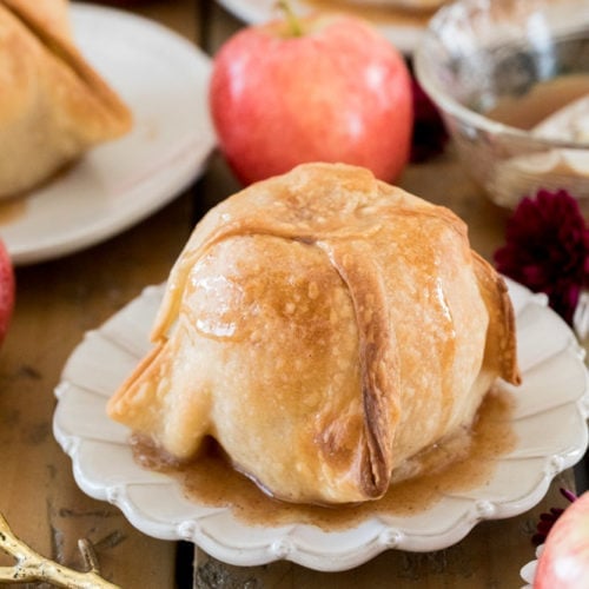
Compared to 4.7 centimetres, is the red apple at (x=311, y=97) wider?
yes
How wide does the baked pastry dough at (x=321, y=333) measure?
11.5 centimetres
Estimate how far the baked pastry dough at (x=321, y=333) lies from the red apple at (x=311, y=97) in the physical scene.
16.7 centimetres
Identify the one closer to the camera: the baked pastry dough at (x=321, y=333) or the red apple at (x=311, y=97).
the baked pastry dough
